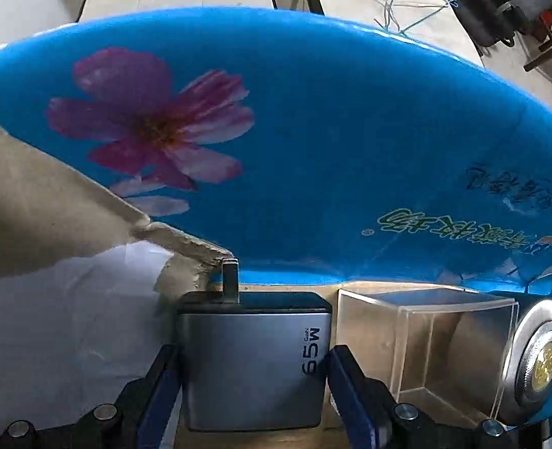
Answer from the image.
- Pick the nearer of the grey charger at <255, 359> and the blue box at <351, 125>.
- The blue box
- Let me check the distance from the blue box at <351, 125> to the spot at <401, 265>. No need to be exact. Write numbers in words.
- Nine centimetres
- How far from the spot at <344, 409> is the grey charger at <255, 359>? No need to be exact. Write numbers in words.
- Four centimetres
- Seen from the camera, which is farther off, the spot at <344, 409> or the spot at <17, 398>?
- The spot at <344, 409>
